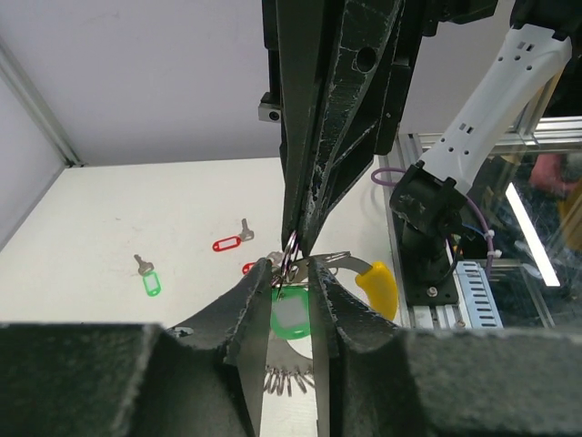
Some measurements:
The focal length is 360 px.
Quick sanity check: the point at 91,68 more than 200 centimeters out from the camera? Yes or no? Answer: no
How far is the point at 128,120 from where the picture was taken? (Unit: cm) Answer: I'd say 76.9 centimeters.
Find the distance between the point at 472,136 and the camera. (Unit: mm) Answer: I'd estimate 415 millimeters.
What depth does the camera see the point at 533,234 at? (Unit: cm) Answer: Looks like 54.8 centimeters.
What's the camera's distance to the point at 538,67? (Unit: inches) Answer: Looks like 14.7 inches.
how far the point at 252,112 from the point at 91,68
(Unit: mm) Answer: That's roughly 322 millimeters.
